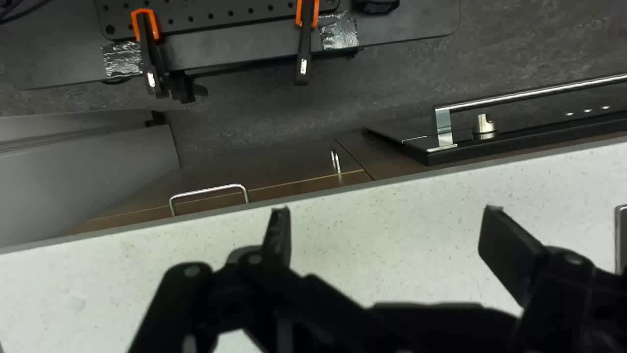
Input: what depth is the table at (372, 254) at
Answer in centimeters. Round it. Digits only.
Output: 39
Input: In this photo, does the surface at (499, 24) lie less than 260 cm from the point the shot was taken from? (yes/no)
Output: Yes
Input: From this vantage point, how far off is the surface at (211, 110) in centimeters? Round it. Digits only.
Output: 112
Input: What's farther from the viewpoint: the surface at (418, 64) or the surface at (347, 165)?
Output: surface at (418, 64)
Input: need distance the table at (372, 254) to the surface at (499, 24)
Answer in centimeters. Round it. Digits only.
Output: 103
Input: Between the surface at (453, 92) and the surface at (20, 185), what's closest to the camera?
Output: surface at (20, 185)
Input: Let me check the distance from the surface at (453, 92) to the surface at (66, 320). Answer in centimeters. Round it. Digits only.
Output: 111
